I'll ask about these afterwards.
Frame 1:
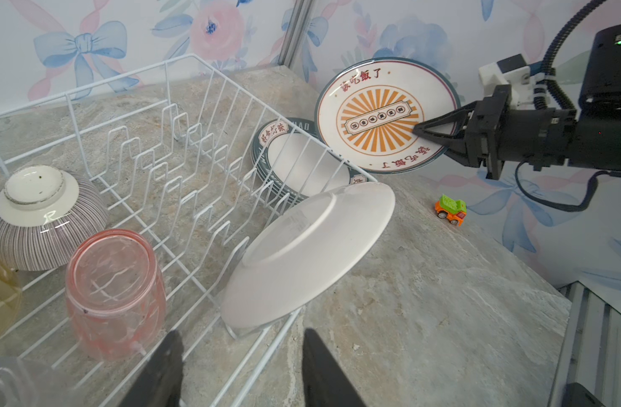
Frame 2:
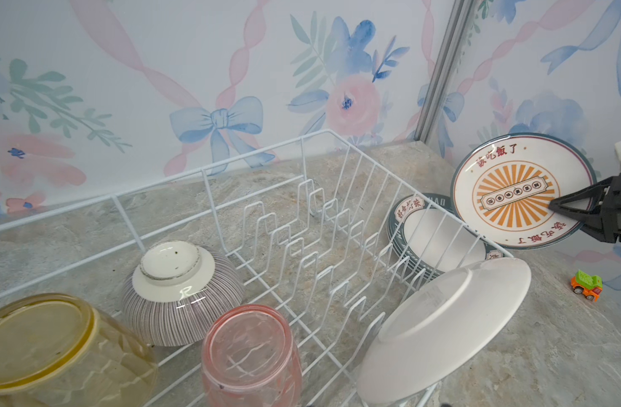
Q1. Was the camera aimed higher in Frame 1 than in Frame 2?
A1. No

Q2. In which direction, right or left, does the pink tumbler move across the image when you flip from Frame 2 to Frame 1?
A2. Left

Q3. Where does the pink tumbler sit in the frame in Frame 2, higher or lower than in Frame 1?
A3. Lower

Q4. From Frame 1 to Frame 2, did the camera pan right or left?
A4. Left

